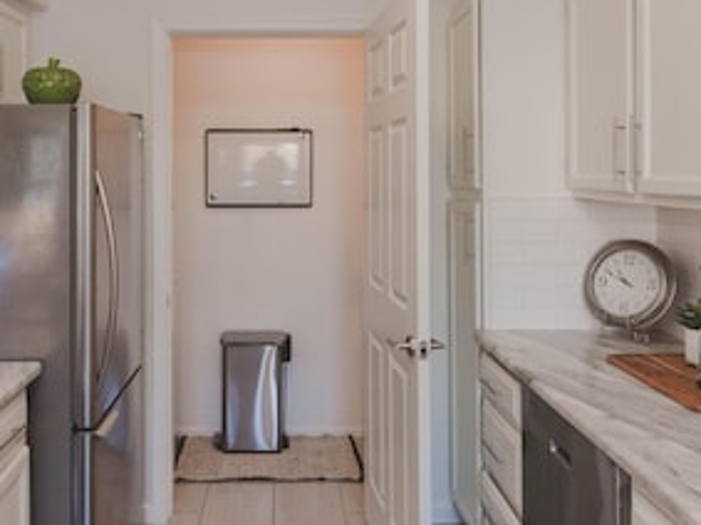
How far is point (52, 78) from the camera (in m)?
2.605
